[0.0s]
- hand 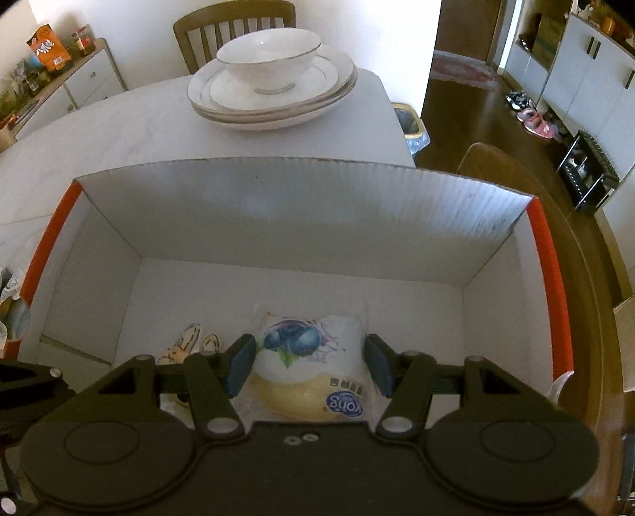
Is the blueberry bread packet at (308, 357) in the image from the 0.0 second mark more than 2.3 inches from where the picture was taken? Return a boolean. True
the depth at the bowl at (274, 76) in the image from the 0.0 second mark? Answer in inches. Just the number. 10.1
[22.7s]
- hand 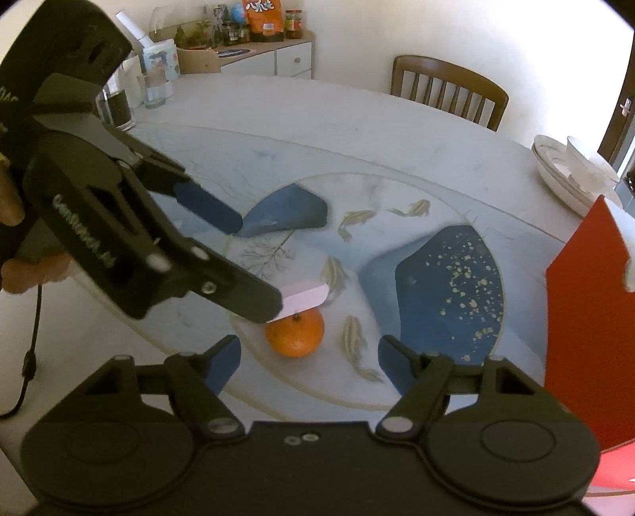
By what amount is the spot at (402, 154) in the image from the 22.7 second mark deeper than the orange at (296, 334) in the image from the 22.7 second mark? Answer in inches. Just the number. 7.3
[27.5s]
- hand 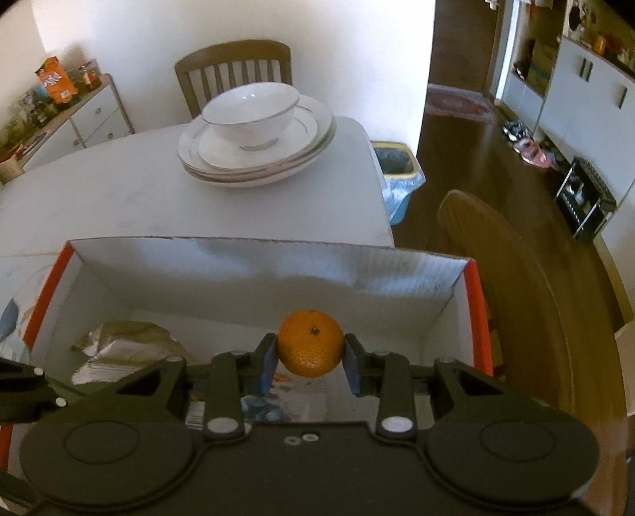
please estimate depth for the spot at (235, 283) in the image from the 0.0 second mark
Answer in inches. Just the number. 8.7
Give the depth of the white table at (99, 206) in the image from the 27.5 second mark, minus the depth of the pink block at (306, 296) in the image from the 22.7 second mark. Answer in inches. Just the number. 7.4
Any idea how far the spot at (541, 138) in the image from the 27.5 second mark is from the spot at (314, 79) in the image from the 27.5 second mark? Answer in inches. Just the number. 73.7
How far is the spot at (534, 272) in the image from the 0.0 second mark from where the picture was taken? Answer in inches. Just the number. 4.4
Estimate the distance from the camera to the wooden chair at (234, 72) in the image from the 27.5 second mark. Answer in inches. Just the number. 34.6
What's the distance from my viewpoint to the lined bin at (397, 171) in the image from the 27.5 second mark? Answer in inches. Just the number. 42.9
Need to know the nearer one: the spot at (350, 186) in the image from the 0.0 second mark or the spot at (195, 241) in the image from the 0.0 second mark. spot at (350, 186) in the image from the 0.0 second mark
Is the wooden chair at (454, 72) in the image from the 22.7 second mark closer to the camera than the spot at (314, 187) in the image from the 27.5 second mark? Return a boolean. False
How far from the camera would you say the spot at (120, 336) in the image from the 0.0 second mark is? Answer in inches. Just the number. 8.0
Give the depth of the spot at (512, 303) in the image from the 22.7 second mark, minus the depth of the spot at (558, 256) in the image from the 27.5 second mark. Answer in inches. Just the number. -36.0
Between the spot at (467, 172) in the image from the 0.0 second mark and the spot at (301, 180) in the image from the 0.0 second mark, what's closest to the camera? spot at (301, 180) in the image from the 0.0 second mark
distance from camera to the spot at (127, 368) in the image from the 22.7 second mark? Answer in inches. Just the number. 2.8
